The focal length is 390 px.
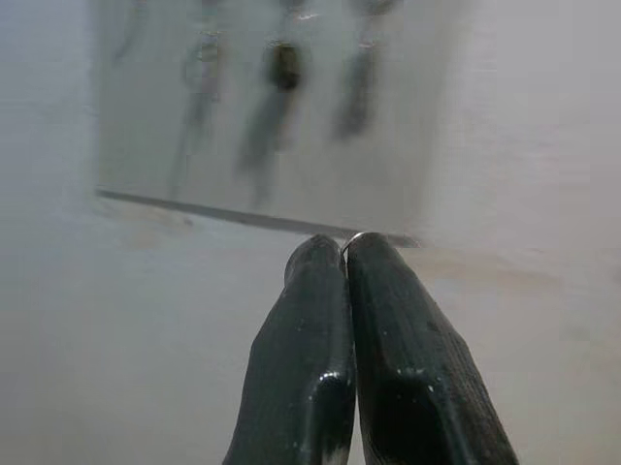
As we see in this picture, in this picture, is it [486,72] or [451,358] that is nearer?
[451,358]

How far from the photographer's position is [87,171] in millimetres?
370

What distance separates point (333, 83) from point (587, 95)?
0.18m

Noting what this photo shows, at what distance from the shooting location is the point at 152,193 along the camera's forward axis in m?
0.36

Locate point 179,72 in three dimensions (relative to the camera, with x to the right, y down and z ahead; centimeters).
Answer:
(-10.8, -12.9, 32.1)

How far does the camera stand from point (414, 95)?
11.70 inches

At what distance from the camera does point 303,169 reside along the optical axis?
0.33 metres

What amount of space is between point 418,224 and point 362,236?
248 mm

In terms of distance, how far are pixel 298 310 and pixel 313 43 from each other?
10.81 inches

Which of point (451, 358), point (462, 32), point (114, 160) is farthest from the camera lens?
point (114, 160)

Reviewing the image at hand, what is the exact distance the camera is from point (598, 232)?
31.1 centimetres

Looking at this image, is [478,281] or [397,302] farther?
[478,281]

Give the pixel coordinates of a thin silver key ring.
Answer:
(352,237)

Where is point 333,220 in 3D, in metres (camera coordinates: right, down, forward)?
(0.018, -0.008, 0.337)

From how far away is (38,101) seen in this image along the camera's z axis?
35.7 cm

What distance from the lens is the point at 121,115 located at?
1.130ft

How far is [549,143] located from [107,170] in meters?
0.38

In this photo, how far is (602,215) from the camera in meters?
0.31
